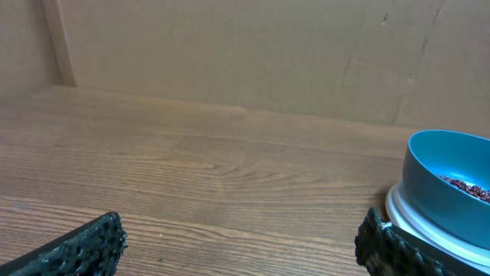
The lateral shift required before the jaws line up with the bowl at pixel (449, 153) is 29.3 cm to the right.
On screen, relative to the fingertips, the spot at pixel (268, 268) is lower.
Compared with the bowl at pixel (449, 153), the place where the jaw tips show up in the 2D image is lower.
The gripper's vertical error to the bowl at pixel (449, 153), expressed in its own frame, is 10.2 cm down.
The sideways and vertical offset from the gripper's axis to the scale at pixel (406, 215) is 19.5 cm to the right and 14.4 cm down.
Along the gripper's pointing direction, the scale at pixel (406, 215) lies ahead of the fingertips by 15.8 cm.
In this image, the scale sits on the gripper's right.
